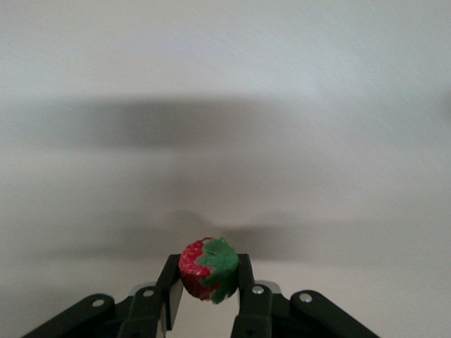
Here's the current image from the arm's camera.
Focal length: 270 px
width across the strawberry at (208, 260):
29 millimetres
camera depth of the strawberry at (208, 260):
137 millimetres
